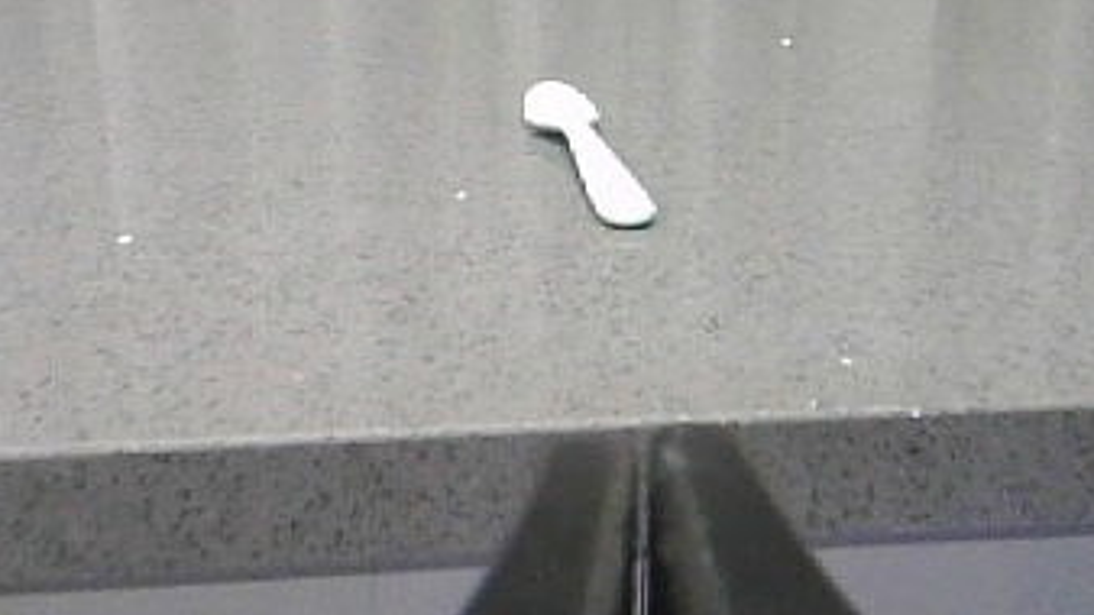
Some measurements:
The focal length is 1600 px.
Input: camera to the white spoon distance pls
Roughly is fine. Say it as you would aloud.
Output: Sixty centimetres
